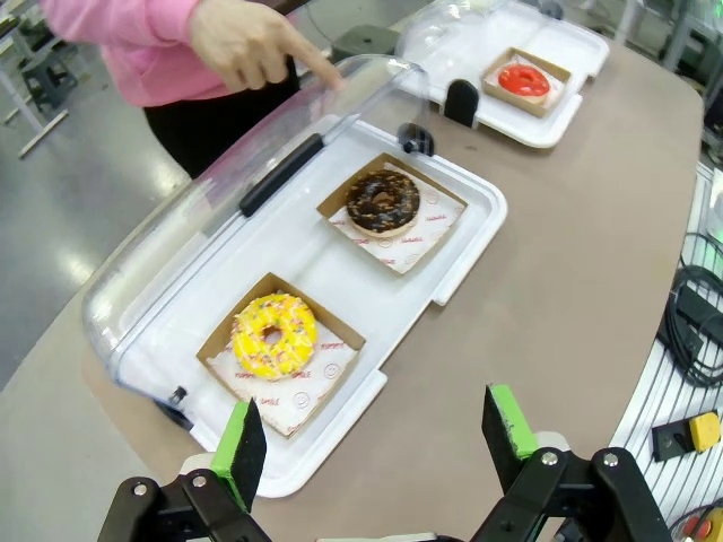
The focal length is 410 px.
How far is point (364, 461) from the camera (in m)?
0.392
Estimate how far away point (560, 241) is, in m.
0.491
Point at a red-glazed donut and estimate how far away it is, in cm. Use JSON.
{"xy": [523, 79], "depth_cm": 59.1}
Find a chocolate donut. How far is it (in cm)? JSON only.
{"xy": [382, 198], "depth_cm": 50.2}
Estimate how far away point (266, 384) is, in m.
0.424
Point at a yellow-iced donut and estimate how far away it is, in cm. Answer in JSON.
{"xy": [282, 315], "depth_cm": 43.0}
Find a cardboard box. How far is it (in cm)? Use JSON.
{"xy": [443, 208], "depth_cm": 51.2}
